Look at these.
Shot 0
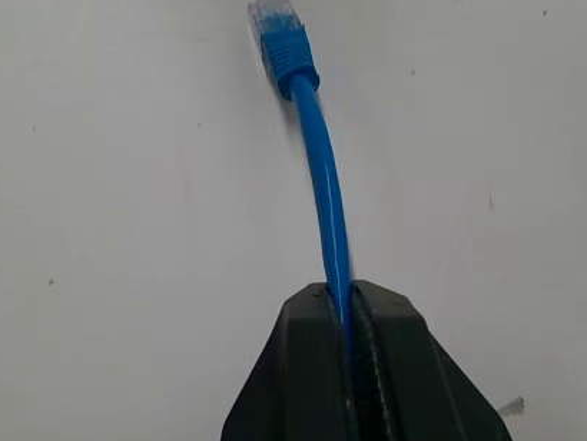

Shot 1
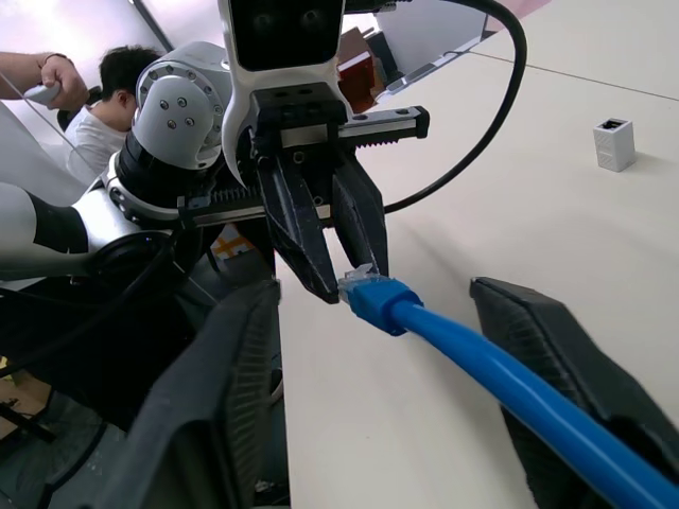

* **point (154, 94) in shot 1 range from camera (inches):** 9.0
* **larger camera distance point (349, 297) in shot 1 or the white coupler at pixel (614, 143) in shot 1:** white coupler at pixel (614, 143) in shot 1
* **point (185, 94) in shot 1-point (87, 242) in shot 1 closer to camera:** point (185, 94) in shot 1
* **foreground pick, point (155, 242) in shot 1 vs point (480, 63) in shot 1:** point (155, 242) in shot 1
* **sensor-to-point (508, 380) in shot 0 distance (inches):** 4.3
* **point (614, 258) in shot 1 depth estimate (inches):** 10.3
